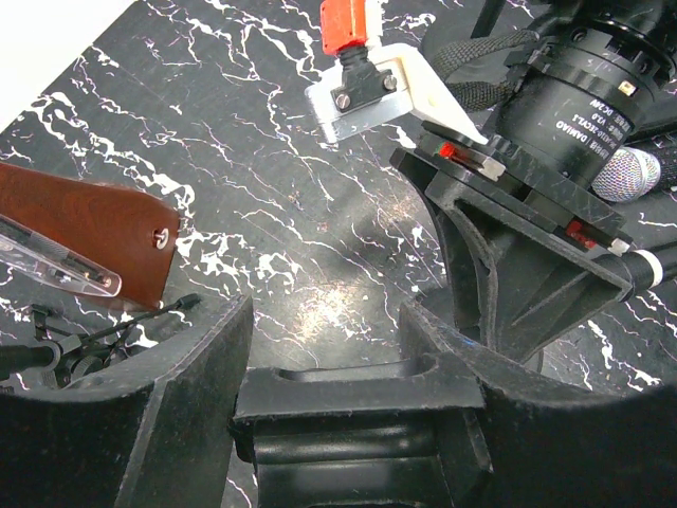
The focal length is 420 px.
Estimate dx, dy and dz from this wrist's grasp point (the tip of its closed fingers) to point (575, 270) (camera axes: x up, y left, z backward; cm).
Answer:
(1.2, -11.0, -3.2)

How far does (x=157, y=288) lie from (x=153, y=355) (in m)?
0.33

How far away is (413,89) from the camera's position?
16.0 centimetres

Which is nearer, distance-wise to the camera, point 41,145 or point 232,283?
point 232,283

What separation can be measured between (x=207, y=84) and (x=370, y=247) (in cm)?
25.1

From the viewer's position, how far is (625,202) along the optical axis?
15.72 inches

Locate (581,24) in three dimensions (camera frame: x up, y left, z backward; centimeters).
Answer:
(9.5, -10.2, -16.7)

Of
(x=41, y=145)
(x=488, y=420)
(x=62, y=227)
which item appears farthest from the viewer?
(x=41, y=145)

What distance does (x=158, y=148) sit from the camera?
0.43m

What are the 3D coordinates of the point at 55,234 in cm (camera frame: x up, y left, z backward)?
(1.5, 18.0, -26.8)

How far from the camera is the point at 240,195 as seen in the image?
0.42m

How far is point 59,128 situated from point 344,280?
346 millimetres

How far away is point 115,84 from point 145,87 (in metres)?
0.03

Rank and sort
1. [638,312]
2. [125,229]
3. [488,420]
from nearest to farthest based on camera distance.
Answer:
1. [488,420]
2. [125,229]
3. [638,312]

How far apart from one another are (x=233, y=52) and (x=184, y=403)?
0.46 meters

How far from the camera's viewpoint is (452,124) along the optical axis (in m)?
0.17

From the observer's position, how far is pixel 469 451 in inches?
2.89

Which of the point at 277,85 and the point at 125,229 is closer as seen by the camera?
the point at 125,229

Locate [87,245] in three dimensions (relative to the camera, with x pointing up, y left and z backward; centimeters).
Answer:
(0.9, 17.5, -29.5)

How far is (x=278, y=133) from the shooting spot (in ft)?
1.43

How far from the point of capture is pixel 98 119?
0.44 metres

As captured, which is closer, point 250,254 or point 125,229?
point 125,229

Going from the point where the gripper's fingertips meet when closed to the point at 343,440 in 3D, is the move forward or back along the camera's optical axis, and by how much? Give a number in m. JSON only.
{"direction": "back", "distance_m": 0.067}

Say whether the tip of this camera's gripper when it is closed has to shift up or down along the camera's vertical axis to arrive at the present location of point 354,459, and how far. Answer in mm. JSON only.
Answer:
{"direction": "down", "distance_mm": 23}

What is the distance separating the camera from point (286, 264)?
40.8 cm

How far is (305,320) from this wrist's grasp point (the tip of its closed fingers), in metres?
0.25

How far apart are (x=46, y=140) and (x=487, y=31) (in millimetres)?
468
